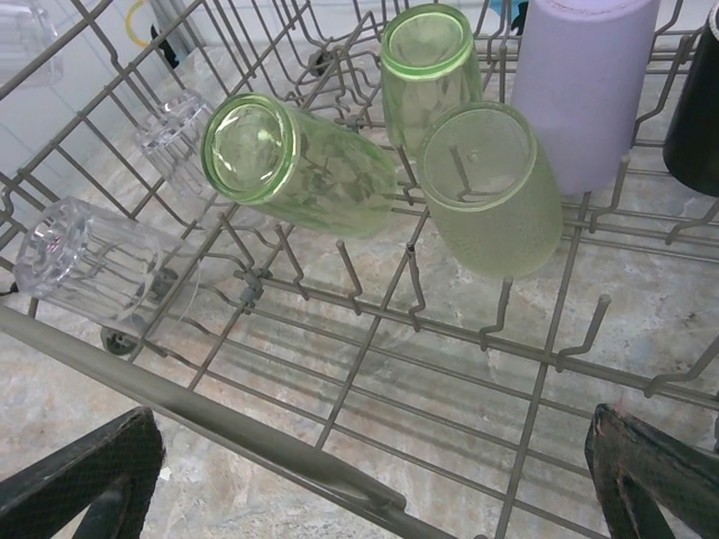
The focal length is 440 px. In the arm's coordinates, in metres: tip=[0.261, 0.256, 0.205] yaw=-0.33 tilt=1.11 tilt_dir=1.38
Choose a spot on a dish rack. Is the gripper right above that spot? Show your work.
Dish rack: at (345, 364)
Spot straight below the gripper: (465, 530)
Error right in the picture ≈ -0.072 m
Error up in the picture ≈ 0.109 m
Picture right, in the arm's axes = (cos(yaw), sin(yaw)) = (cos(-0.33), sin(-0.33)) = (0.946, -0.324)
Picture up, in the arm's axes = (-sin(yaw), cos(yaw)) = (0.324, 0.946)
Move = error right × picture right + error up × picture up = -0.072 × (0.946, -0.324) + 0.109 × (0.324, 0.946) = (-0.033, 0.126) m
Goal = tip + move = (0.261, 0.256) + (-0.033, 0.126) = (0.228, 0.382) m
Distance to move = √((-0.033)² + 0.126²) = 0.130 m
Lined up (within 0.02 m)? 0.130 ≥ 0.02, so no
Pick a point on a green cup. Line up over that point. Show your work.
Green cup: at (281, 160)
Spot straight below the gripper: (465, 530)
Error right in the picture ≈ -0.063 m
Error up in the picture ≈ 0.166 m
Picture right, in the arm's axes = (cos(yaw), sin(yaw)) = (cos(-0.33), sin(-0.33)) = (0.946, -0.324)
Picture up, in the arm's axes = (-sin(yaw), cos(yaw)) = (0.324, 0.946)
Move = error right × picture right + error up × picture up = -0.063 × (0.946, -0.324) + 0.166 × (0.324, 0.946) = (-0.006, 0.177) m
Goal = tip + move = (0.261, 0.256) + (-0.006, 0.177) = (0.255, 0.433) m
Distance to move = √((-0.006)² + 0.177²) = 0.177 m
Lined up already (within 0.02 m)? 0.177 ≥ 0.02, so no
